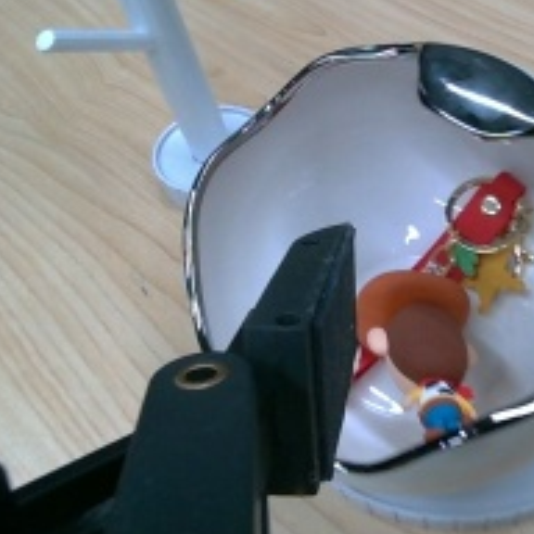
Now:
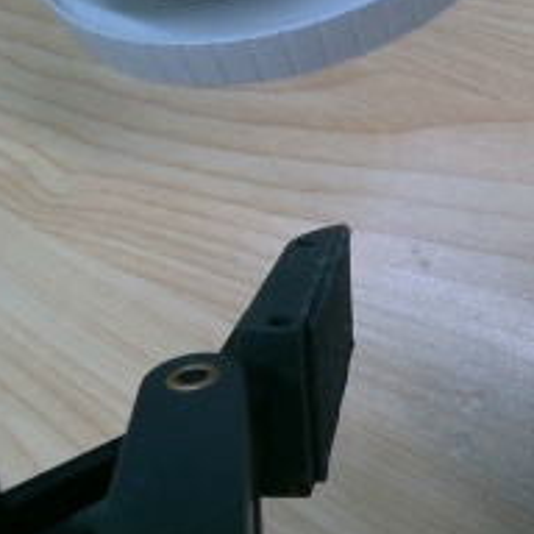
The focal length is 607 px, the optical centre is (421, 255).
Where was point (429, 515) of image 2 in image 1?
out of view
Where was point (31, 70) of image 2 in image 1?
hidden
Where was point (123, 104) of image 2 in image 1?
[304, 512]
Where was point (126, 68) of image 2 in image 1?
hidden
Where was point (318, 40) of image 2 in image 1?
[483, 522]
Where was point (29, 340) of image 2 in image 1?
out of view
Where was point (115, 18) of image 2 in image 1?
hidden
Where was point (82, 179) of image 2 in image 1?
out of view
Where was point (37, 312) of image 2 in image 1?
out of view
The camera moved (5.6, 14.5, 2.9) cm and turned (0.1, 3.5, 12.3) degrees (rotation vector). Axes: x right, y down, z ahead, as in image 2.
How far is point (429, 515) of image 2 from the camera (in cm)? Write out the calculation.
In image 1: out of view, so can't triangulate
Depth by eye: about 11.0 cm
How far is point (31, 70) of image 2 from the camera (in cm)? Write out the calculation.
In image 1: hidden, so can't triangulate
Depth by eye: about 19.7 cm
